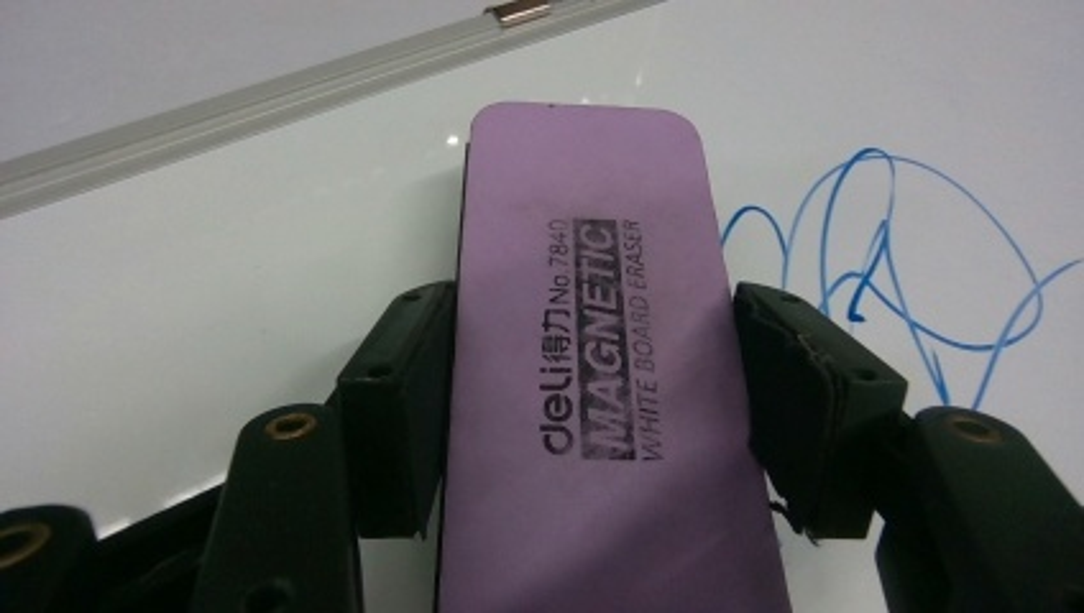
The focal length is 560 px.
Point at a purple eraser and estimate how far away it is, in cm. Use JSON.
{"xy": [607, 517], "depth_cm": 7.8}
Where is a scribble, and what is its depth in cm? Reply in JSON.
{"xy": [875, 282], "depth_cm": 14.0}
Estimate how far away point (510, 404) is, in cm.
8.4
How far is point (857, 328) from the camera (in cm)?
13.4
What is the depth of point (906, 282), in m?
0.141
